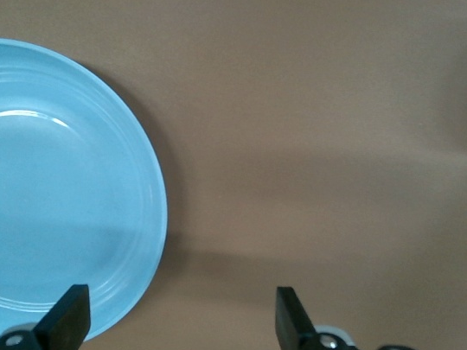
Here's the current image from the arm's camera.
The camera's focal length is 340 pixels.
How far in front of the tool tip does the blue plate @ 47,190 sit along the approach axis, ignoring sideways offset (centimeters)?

around 6.4 cm

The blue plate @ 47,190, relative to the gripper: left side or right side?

left

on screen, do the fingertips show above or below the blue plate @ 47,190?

below

